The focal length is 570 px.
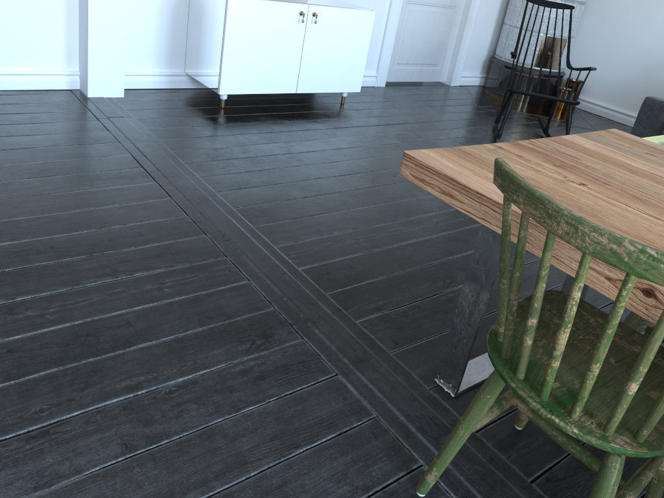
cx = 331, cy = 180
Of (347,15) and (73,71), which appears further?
(347,15)

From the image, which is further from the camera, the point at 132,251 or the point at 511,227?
the point at 132,251

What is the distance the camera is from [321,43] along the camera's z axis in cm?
401

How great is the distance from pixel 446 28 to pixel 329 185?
3272mm

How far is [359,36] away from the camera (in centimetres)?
420

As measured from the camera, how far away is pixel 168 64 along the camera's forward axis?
4.00m

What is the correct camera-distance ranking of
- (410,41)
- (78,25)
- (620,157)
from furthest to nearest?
(410,41)
(78,25)
(620,157)

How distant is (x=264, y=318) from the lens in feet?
6.02

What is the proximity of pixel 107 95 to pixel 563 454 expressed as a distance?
3.20 m

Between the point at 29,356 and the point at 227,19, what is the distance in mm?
2486

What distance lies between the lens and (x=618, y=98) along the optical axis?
18.4 feet

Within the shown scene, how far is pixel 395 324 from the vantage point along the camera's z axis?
1.92m

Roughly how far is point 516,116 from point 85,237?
4017mm

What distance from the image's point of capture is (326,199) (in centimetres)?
277

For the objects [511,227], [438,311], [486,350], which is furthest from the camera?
[438,311]

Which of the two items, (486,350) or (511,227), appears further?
(486,350)

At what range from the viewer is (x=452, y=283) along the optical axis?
88.2 inches

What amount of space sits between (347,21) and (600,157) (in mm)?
2776

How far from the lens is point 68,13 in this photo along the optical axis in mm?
3487

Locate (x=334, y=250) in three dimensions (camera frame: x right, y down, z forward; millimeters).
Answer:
(12, 283, 2317)

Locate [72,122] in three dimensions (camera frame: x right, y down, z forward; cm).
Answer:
(-142, -32, 313)

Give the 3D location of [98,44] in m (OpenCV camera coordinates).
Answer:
(-1.42, -0.83, 3.47)

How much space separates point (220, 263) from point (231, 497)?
0.95m
